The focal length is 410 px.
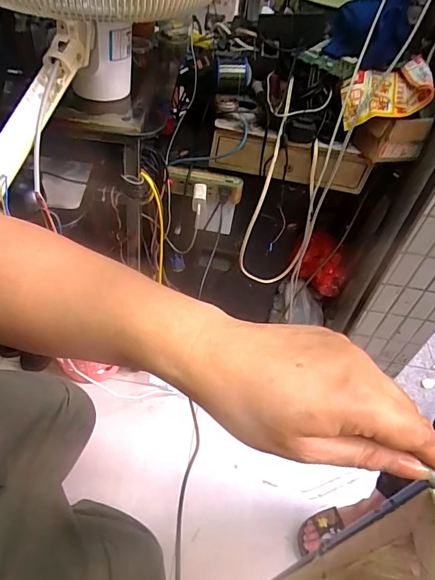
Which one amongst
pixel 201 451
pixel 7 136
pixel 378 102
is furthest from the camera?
pixel 201 451

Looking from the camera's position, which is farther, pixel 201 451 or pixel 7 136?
pixel 201 451

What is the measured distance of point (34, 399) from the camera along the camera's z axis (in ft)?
2.083

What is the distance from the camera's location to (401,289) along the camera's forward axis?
1.076 m

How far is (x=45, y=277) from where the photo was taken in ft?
0.918

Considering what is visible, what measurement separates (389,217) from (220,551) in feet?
2.984

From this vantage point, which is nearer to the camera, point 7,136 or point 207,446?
point 7,136

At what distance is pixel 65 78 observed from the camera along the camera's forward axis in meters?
0.630

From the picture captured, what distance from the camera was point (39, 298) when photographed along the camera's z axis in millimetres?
279

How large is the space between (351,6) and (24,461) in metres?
0.989

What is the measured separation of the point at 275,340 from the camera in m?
0.243

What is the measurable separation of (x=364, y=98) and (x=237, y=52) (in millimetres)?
351

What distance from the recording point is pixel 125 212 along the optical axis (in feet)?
2.792

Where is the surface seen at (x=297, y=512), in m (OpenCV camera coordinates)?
(0.208, 0.585, 1.079)

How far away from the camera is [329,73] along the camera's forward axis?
33.06 inches

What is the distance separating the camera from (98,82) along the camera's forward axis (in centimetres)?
71.9

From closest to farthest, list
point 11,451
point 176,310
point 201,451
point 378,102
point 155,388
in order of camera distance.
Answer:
point 176,310 → point 11,451 → point 378,102 → point 201,451 → point 155,388

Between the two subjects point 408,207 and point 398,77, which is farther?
point 408,207

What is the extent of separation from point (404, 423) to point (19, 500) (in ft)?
1.602

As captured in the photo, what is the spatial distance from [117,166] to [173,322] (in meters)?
0.621

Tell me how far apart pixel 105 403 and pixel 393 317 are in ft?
2.839

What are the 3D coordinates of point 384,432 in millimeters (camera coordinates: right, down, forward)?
(86, 74, 214)

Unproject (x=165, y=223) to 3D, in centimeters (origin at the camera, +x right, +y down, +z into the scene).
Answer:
(-12.5, -16.0, 98.0)
